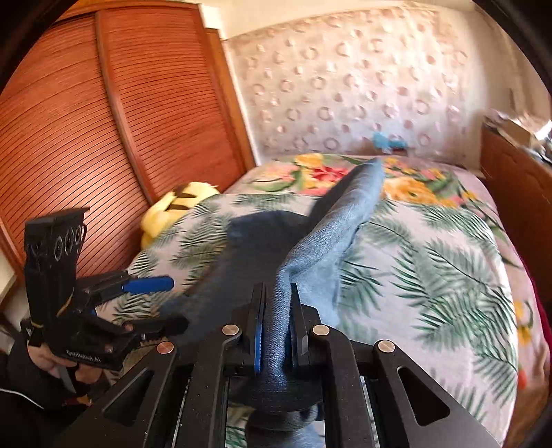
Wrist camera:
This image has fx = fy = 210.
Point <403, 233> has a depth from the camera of forty-one centimetres.
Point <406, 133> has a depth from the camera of one hundred fifty-three centimetres.
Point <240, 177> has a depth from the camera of one hundred forty-five centimetres.
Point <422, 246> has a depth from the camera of thirty-seven centimetres.
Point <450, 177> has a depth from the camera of one hundred three centimetres.
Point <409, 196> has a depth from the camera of ninety-five centimetres.
